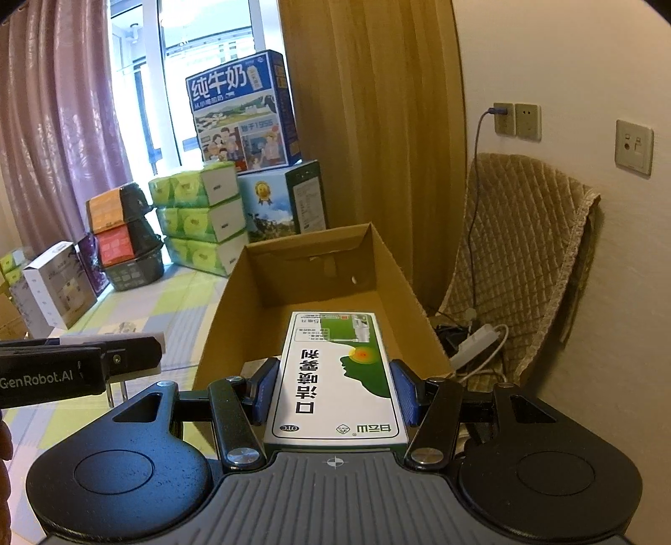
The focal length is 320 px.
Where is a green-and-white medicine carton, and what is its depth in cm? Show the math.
Pixel: (337, 377)
Endpoints: (278, 378), (393, 380)
Span in the image = √((393 - 278)² + (380 - 378)²) = 115 px
Real span ≈ 4.5 cm
Depth = focal length · real span / span in the image = 320 · 4.5 / 115 = 12.5 cm
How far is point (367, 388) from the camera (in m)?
0.114
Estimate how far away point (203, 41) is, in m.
1.774
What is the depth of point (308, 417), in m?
0.101
